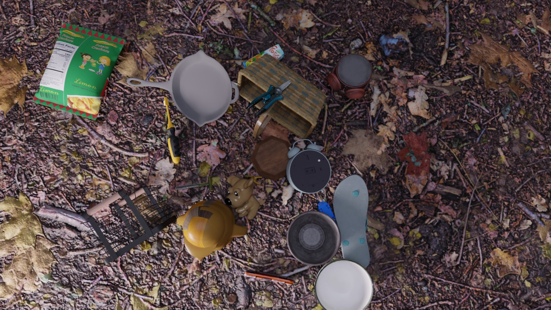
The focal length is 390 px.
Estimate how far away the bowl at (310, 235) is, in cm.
109.0
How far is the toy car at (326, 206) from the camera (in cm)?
113.0
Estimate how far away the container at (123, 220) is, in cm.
101.9
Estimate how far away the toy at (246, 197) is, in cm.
109.9
